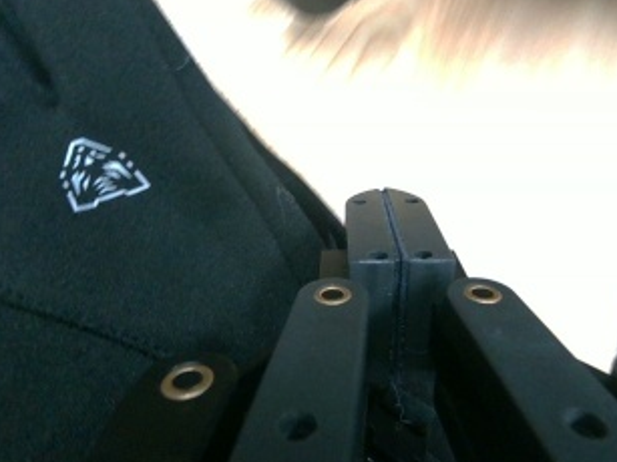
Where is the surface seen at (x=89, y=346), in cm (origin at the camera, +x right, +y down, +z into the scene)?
(-4.4, 2.3, 9.2)

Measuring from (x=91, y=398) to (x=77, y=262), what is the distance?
2.8 cm

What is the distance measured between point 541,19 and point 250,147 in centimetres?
13.9

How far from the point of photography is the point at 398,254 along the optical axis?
0.084m

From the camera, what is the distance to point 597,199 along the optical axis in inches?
5.90

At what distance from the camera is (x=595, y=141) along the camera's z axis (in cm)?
15.9

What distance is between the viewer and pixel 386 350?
89 mm

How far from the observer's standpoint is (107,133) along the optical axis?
0.347ft

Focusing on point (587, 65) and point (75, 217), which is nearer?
point (75, 217)

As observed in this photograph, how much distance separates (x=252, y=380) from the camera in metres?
0.065

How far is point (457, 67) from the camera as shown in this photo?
15.0cm

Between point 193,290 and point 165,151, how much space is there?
0.034 meters

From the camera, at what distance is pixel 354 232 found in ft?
0.304

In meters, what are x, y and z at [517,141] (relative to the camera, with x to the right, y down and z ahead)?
(0.074, -0.032, 0.148)

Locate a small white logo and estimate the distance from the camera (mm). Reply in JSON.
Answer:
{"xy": [101, 175], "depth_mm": 103}

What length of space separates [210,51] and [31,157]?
0.054 m

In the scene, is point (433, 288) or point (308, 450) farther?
point (433, 288)

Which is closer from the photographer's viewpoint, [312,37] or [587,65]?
[312,37]
